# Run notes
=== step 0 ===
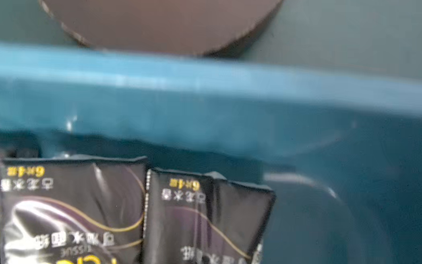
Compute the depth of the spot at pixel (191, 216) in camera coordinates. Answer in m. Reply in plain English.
The depth is 0.083 m.
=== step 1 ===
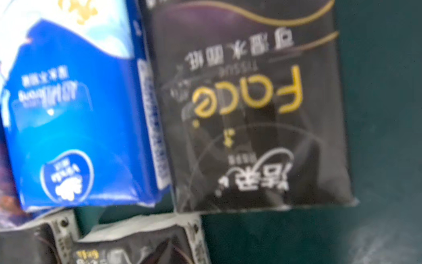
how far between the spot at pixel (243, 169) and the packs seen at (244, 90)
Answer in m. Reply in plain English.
0.019 m
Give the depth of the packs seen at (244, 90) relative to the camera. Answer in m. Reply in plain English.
Roughly 0.072 m from the viewpoint.
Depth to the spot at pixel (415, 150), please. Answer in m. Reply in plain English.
Maybe 0.087 m.
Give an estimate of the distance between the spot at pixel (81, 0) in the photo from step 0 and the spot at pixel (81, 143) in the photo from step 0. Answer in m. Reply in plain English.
Looks like 0.055 m.
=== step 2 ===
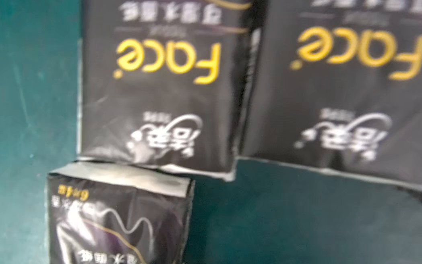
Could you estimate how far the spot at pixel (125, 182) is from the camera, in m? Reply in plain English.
About 0.078 m from the camera.
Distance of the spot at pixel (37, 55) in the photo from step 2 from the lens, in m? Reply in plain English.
Close to 0.099 m.
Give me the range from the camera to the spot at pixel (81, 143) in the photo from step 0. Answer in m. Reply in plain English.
The spot at pixel (81, 143) in the photo from step 0 sits about 0.100 m away.
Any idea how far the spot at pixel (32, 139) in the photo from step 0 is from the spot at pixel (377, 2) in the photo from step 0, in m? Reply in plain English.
roughly 0.162 m
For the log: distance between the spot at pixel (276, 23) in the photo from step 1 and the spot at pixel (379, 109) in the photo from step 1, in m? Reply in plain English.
Around 0.041 m, point to point.
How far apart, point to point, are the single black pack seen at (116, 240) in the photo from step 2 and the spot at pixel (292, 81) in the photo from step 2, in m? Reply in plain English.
Looks like 0.064 m.
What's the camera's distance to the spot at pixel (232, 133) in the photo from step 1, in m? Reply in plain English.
Around 0.073 m.
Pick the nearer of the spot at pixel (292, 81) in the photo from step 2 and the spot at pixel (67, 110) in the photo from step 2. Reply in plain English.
The spot at pixel (292, 81) in the photo from step 2 is closer to the camera.
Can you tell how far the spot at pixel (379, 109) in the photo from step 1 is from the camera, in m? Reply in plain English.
0.088 m, roughly.
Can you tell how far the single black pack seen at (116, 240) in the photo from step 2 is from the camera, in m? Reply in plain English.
0.076 m from the camera.
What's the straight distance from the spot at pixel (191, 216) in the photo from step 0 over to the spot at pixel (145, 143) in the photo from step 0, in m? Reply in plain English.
That's roughly 0.035 m.
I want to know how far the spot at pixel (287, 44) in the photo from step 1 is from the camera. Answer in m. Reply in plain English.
It's roughly 0.070 m from the lens.
